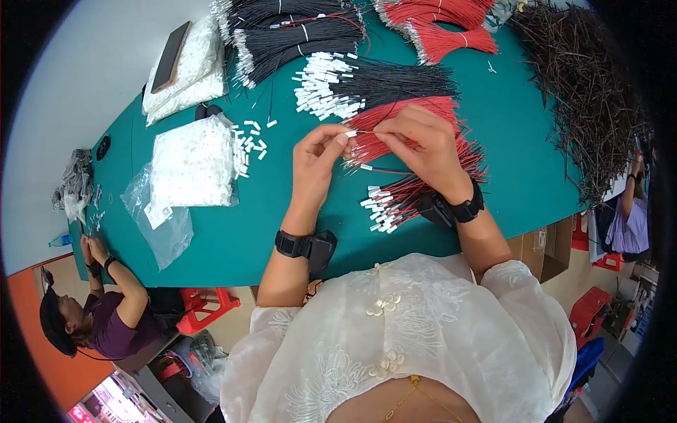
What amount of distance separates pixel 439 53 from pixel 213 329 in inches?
79.00

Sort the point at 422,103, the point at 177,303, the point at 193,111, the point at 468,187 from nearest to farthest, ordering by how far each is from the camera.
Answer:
the point at 468,187 → the point at 422,103 → the point at 193,111 → the point at 177,303

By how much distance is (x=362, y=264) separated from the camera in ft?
1.229

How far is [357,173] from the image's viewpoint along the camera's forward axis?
0.353 metres

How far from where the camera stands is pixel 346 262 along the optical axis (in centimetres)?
37.5

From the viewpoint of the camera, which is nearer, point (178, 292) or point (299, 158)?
point (299, 158)

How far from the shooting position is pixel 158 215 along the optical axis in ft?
1.279

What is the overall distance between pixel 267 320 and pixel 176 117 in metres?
0.474

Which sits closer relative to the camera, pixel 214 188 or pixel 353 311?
pixel 353 311

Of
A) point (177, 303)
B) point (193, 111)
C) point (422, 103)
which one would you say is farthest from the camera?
point (177, 303)

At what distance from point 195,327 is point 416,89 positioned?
4.294ft

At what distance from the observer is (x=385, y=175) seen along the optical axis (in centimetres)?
34.6

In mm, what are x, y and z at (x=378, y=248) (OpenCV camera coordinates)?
(78, 57, 367)

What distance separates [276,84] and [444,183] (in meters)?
0.334

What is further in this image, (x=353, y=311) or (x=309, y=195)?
(x=309, y=195)

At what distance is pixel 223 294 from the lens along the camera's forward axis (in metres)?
1.120

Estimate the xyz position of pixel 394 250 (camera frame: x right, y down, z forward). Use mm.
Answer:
(106, 62, 368)

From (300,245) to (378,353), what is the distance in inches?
7.47

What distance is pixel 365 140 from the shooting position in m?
0.335

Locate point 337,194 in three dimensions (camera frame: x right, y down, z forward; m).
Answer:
(0.007, -0.036, 0.366)

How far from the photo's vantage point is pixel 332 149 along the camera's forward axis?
0.860ft

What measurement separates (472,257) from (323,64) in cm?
41.9

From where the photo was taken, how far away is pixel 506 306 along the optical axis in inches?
6.89
